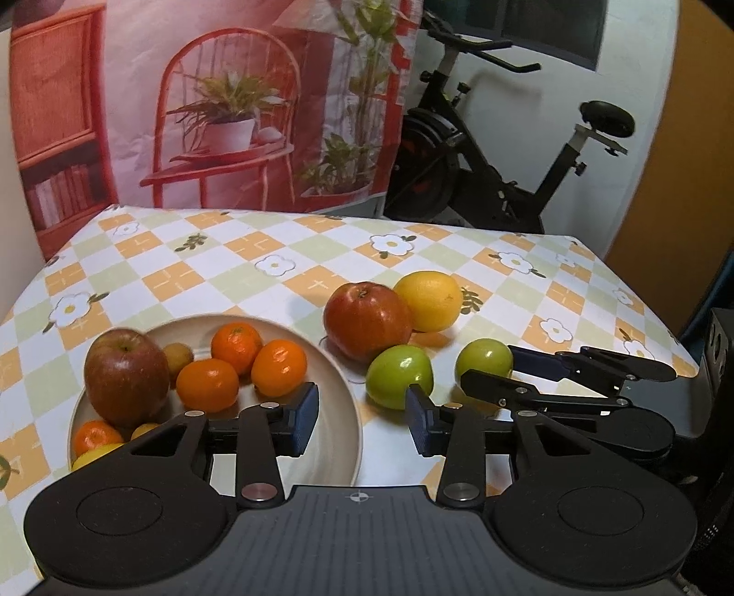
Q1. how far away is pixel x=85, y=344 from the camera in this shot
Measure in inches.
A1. 9 inches.

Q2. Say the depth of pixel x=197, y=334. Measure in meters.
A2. 0.25 meters.

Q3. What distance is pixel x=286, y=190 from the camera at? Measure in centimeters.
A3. 99 centimeters.

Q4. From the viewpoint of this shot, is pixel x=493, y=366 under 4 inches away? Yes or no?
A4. No.

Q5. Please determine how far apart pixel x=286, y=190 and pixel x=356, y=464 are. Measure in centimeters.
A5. 95 centimeters.

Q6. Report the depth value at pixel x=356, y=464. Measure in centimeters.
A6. 18 centimeters.

